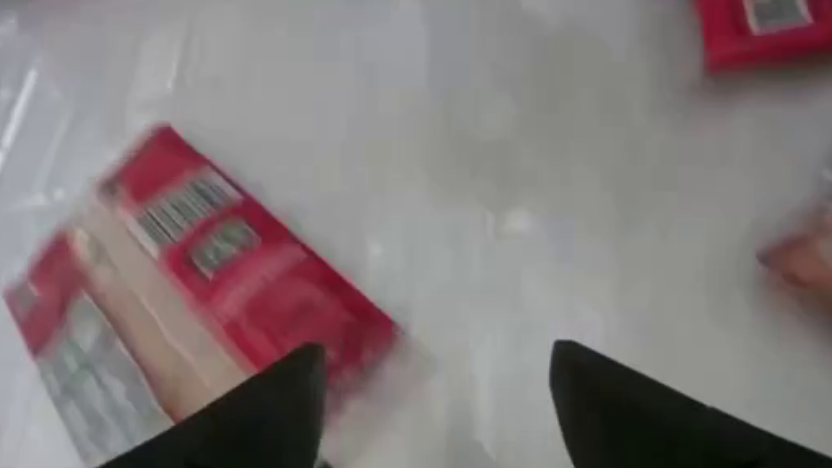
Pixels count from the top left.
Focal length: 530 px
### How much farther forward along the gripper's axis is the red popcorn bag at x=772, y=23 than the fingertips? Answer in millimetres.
53

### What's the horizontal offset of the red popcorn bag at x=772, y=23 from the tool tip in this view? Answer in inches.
right 3.4

